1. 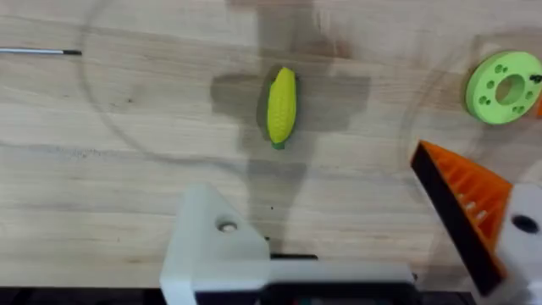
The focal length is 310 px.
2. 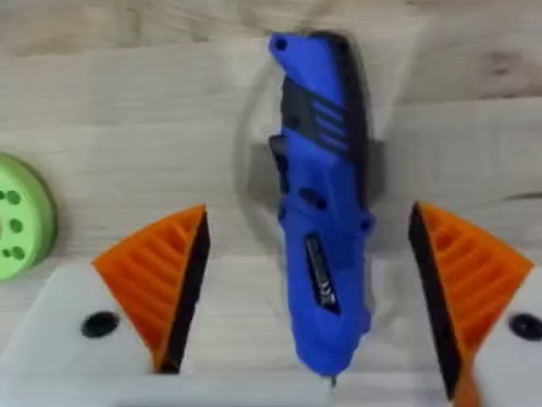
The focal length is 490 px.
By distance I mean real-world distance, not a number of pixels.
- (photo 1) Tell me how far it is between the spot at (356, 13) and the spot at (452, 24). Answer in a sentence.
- A string stretched from the spot at (356, 13) to the spot at (452, 24) would measure 4.7 inches.
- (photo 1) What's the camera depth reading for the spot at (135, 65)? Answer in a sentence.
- The spot at (135, 65) is at a depth of 13.6 inches.
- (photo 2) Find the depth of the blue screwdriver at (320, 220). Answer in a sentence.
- The camera sees the blue screwdriver at (320, 220) at a depth of 10.7 inches.
